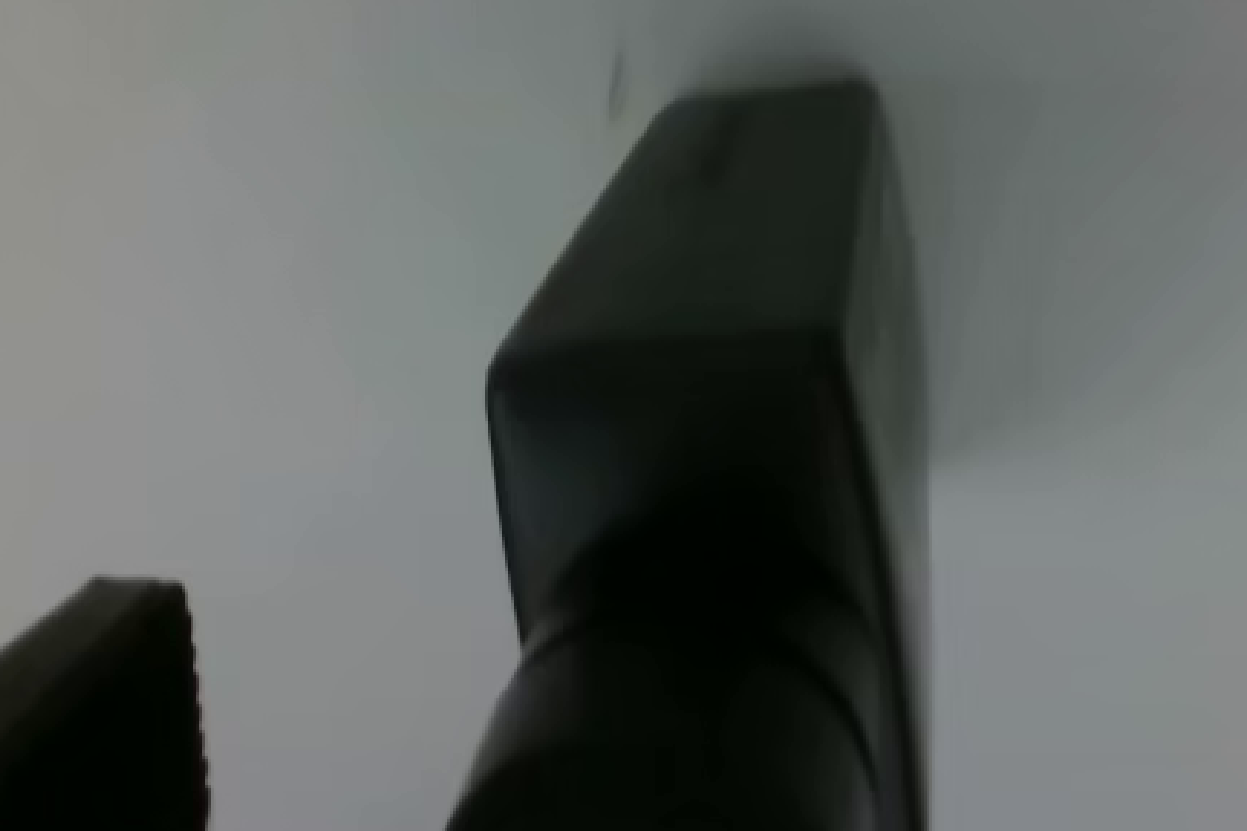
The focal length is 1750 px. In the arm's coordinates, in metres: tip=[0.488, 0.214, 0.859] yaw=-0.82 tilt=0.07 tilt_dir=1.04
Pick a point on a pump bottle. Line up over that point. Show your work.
Pump bottle: at (717, 422)
Going straight down, the gripper lands at: (765, 466)
Error right in the picture ≈ -0.004 m
Error up in the picture ≈ 0.004 m
Picture right, in the arm's axes = (cos(yaw), sin(yaw)) = (cos(-0.82), sin(-0.82)) = (0.682, -0.731)
Picture up, in the arm's axes = (-sin(yaw), cos(yaw)) = (0.731, 0.682)
Move = error right · picture right + error up · picture up = -0.004 · (0.682, -0.731) + 0.004 · (0.731, 0.682) = (0.000, 0.006) m
Target = tip + move = (0.488, 0.214) + (0.000, 0.006) = (0.488, 0.220) m
Length of the move = √(0.000² + 0.006²) = 0.006 m
Lined up before moving (within 0.02 m)? 0.006 < 0.02, so yes
